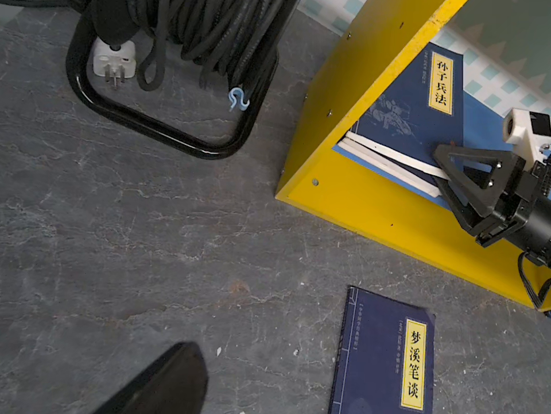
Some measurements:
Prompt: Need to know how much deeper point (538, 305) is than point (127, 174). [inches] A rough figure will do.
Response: 4

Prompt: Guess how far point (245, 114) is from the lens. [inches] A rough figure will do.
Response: 21

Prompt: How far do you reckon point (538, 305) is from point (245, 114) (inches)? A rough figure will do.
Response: 21

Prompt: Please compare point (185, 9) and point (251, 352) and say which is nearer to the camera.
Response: point (185, 9)

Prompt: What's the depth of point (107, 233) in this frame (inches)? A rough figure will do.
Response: 17

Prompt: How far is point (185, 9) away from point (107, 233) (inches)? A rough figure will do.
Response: 8

